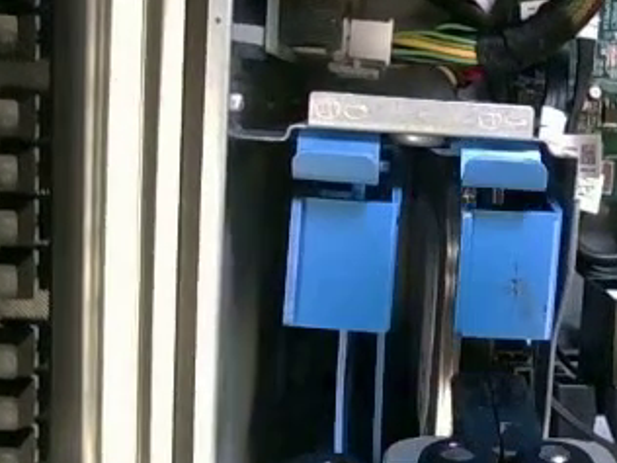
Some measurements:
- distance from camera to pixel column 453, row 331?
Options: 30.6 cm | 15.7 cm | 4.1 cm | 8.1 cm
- 15.7 cm
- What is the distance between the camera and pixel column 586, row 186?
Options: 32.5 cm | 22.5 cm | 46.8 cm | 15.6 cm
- 22.5 cm
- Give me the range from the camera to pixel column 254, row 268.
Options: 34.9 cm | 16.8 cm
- 16.8 cm
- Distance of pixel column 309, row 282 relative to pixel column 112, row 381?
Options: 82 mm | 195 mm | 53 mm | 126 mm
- 195 mm
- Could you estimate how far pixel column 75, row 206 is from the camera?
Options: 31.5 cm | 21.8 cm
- 31.5 cm
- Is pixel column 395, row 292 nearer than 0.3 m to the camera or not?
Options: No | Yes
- Yes
